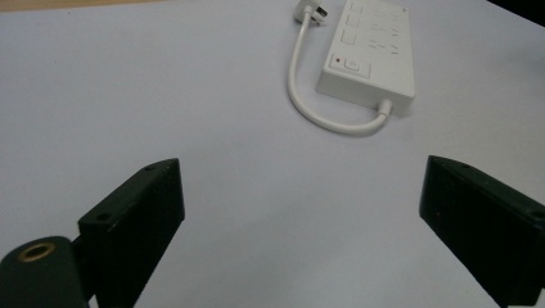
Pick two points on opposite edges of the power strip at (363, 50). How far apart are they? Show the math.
Real size ≈ 8.4 cm
Edges: (331, 42), (412, 64)
Size in the image = √((412 - 331)² + (64 - 42)²) = 84 px
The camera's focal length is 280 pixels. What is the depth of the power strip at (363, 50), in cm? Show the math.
Distance = focal length · real size / size in the image = 280 · 8.4 / 84 = 28.0 cm
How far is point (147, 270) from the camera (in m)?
0.075
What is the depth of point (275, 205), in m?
0.183
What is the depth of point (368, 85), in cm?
24.7
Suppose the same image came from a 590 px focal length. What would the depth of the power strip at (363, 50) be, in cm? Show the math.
Distance = focal length · real size / size in the image = 590 · 8.4 / 84 = 59.0 cm
